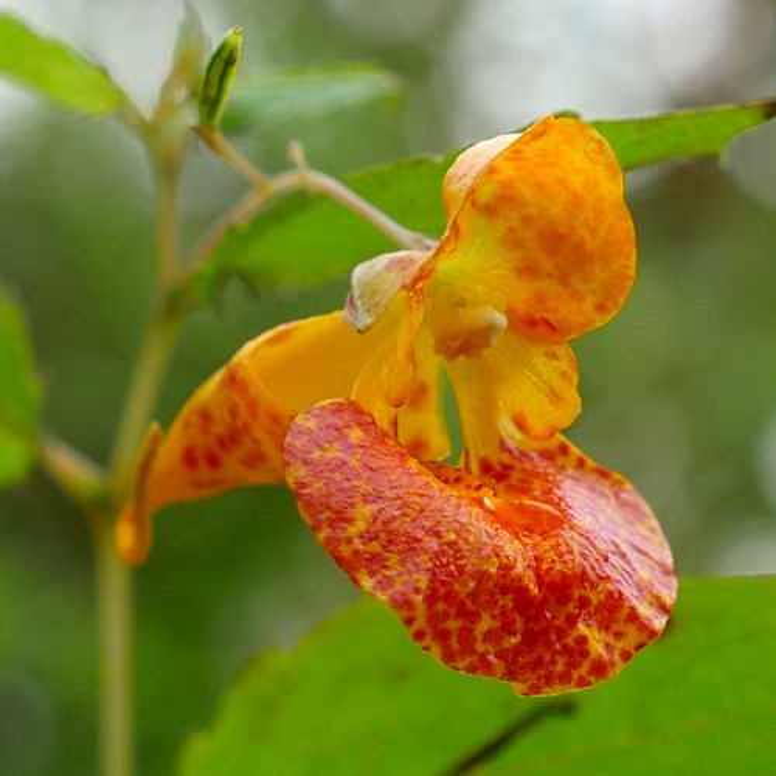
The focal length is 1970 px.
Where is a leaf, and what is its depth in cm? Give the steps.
Location: (325, 230)
Edges: (194, 283), (439, 183)
Apparent size = sqrt((439 - 194)**2 + (283 - 183)**2) = 265 px
Physical size ~ 1.5 cm
Depth = focal length * physical size / apparent size = 1970 * 1.5 / 265 = 11.2 cm
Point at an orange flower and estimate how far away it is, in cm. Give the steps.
Location: (514, 384)
Edges: (439, 658), (477, 146)
Apparent size = sqrt((477 - 439)**2 + (658 - 146)**2) = 513 px
Physical size ~ 2.6 cm
Depth = focal length * physical size / apparent size = 1970 * 2.6 / 513 = 10.0 cm
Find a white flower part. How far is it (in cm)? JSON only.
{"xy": [379, 286], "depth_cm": 9.8}
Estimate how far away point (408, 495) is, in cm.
9.0
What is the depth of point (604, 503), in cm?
10.1
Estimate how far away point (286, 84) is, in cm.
13.8
